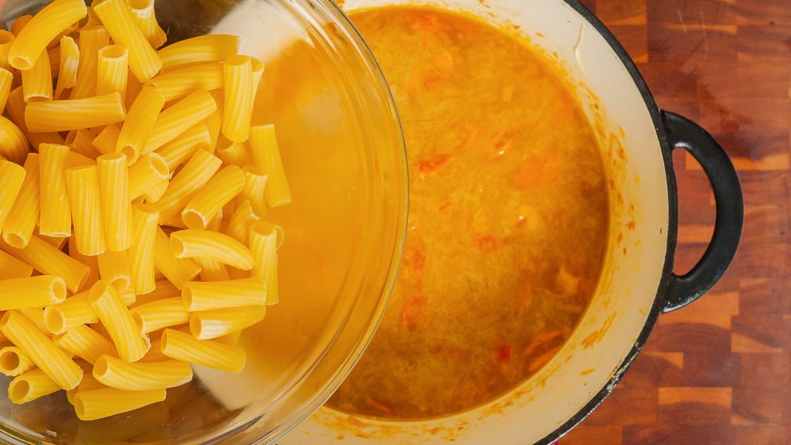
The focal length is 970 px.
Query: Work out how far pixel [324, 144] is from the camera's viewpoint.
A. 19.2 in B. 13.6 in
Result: A.
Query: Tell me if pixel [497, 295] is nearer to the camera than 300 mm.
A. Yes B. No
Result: B.
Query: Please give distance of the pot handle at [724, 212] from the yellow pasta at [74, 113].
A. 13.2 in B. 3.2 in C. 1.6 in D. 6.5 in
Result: A.
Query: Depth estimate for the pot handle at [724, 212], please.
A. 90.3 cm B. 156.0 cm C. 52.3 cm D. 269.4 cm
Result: C.
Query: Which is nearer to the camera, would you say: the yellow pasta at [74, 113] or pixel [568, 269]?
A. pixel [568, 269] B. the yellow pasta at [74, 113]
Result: B.
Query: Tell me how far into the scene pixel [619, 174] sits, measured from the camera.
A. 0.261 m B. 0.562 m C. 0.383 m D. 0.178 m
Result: B.
